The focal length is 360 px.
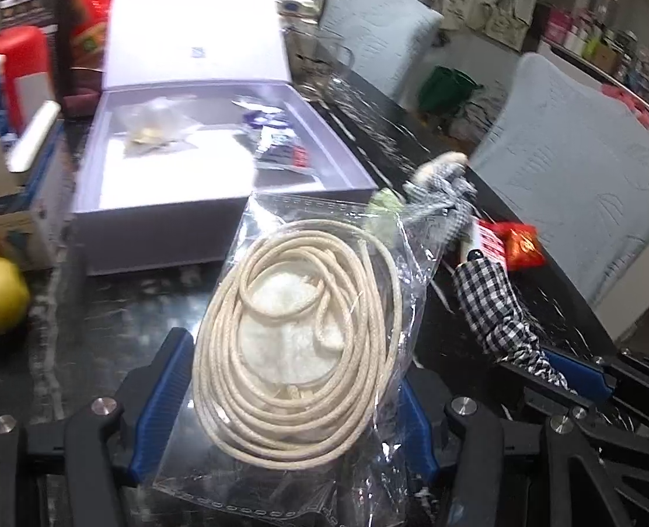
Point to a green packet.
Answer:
(383, 203)

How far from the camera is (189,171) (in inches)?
12.72

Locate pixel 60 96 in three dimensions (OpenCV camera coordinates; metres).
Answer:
(-0.326, -0.209, 0.322)

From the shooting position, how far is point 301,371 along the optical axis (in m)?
0.101

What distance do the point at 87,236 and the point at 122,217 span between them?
3.1cm

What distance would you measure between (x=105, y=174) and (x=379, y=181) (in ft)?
0.957

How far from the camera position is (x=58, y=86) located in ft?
1.013

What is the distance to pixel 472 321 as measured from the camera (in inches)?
6.41

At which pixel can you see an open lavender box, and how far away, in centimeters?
[222,203], 22.6 centimeters

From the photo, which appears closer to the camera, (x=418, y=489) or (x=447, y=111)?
(x=418, y=489)

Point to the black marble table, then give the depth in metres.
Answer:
[105,314], 0.205 metres

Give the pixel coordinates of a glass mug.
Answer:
(328,69)

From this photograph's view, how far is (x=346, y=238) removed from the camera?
127mm

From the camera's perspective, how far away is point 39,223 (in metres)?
0.187

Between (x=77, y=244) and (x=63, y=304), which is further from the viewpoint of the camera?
(x=77, y=244)

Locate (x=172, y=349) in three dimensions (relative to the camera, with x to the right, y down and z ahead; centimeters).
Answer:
(-4.5, 2.7, 9.8)

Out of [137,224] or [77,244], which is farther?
[77,244]

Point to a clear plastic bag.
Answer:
[311, 331]

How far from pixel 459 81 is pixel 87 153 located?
7.319ft

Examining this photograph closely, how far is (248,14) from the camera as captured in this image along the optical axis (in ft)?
1.243

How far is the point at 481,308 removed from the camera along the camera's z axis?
0.158m

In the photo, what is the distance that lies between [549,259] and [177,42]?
522 mm
